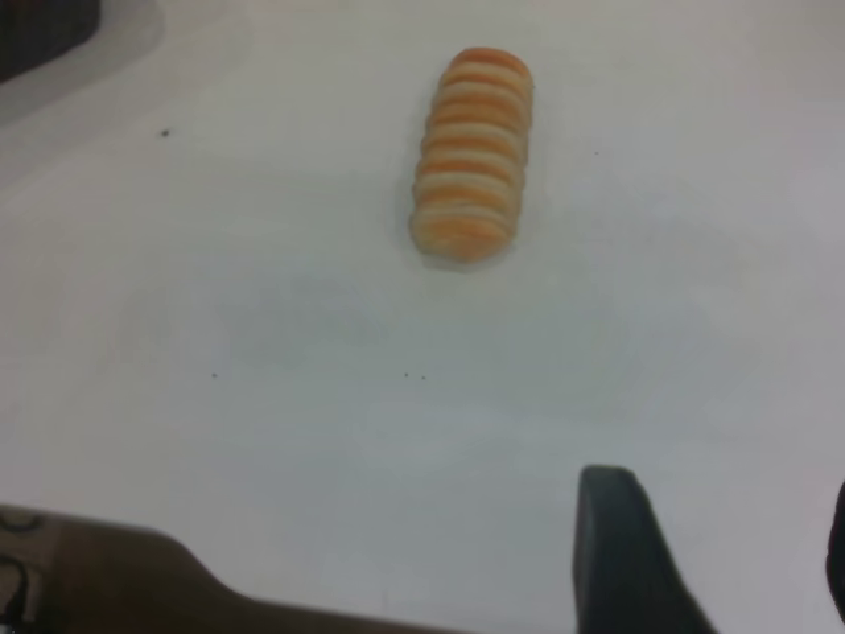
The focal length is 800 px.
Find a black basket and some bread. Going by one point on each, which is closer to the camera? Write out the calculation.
Black basket: at (40, 29), depth ~ 51.1 cm
Bread: at (470, 171), depth ~ 45.8 cm
Compare the depths: 45.8 < 51.1
Closer to the camera: bread
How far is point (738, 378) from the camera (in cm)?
44.9
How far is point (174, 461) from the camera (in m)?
0.42
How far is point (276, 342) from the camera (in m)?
0.46
